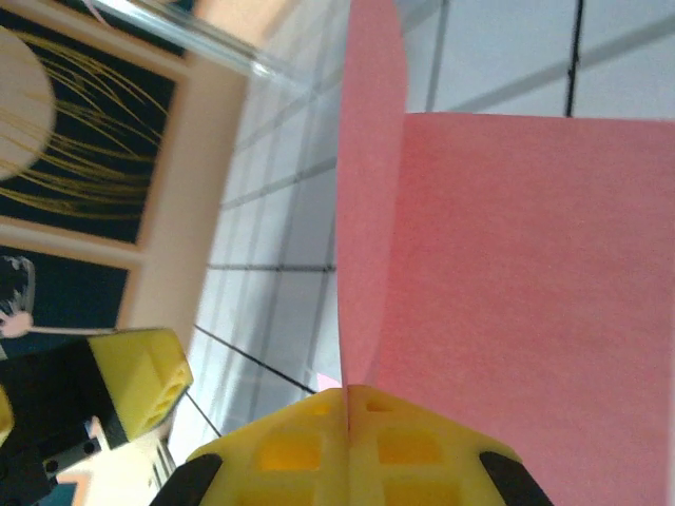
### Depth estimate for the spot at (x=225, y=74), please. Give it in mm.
793 mm.

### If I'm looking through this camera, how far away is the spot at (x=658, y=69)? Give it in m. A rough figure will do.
0.16 m.

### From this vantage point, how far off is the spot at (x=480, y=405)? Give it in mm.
143 mm.

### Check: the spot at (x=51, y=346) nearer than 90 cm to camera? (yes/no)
Yes.

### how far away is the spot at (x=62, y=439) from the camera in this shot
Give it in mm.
210 mm.

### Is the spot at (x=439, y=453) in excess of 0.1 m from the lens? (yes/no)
No.

